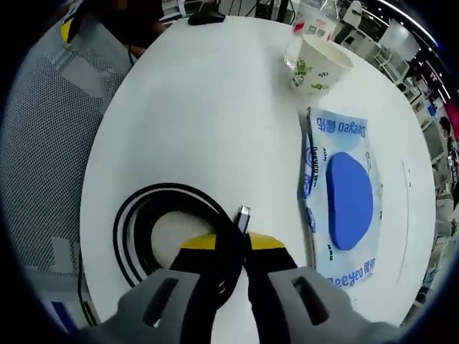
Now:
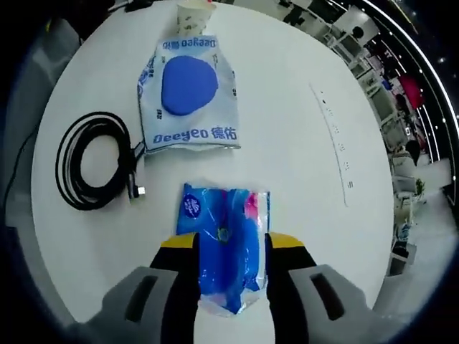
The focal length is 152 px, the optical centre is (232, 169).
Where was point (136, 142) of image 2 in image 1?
hidden
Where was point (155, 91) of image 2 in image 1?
[318, 212]
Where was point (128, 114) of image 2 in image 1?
hidden
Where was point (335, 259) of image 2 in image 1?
out of view
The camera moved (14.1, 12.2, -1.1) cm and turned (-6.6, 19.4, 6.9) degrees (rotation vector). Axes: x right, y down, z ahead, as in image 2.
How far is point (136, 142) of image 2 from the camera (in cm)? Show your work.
In image 1: hidden, so can't triangulate
Depth ~ 14.5 cm
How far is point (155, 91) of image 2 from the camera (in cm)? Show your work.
In image 1: (318, 212)
Lens distortion: too large to triangulate
Depth ~ 16.4 cm
